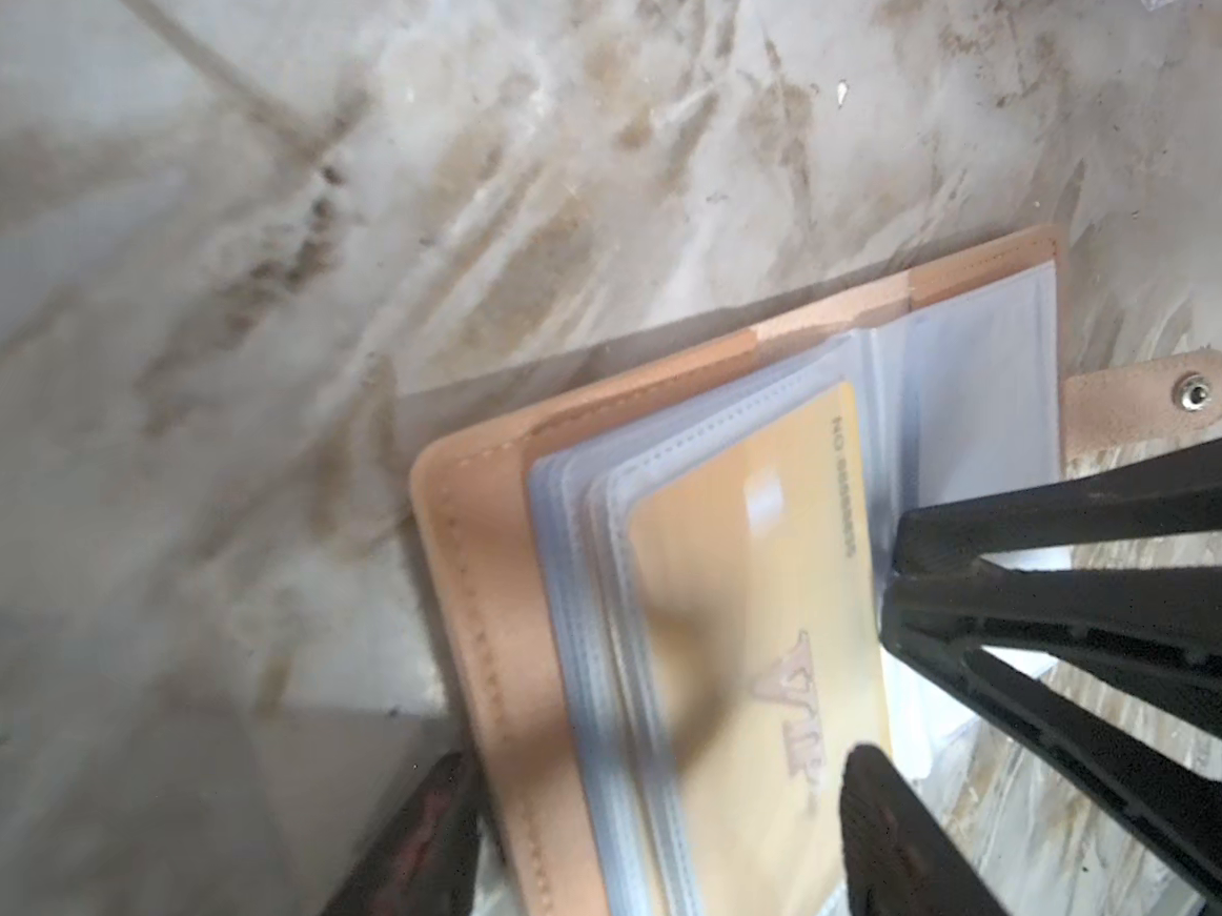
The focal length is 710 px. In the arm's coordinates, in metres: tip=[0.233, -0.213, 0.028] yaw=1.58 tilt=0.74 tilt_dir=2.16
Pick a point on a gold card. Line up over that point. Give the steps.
Gold card: at (750, 548)
Going straight down, the gripper lands at: (618, 753)
Offset right in the picture ≈ 0.025 m
Offset up in the picture ≈ 0.024 m
Picture right, in the arm's axes = (cos(yaw), sin(yaw)) = (cos(1.58), sin(1.58)) = (-0.009, 1.000)
Picture up, in the arm's axes = (-sin(yaw), cos(yaw)) = (-1.000, -0.009)
Move = offset right × picture right + offset up × picture up = 0.025 × (-0.009, 1.000) + 0.024 × (-1.000, -0.009) = (-0.024, 0.025) m
New position = tip + move = (0.233, -0.213) + (-0.024, 0.025) = (0.209, -0.188) m
Distance to move = √((-0.024)² + 0.025²) = 0.035 m
Lined up already (within 0.02 m)? 0.035 ≥ 0.02, so no
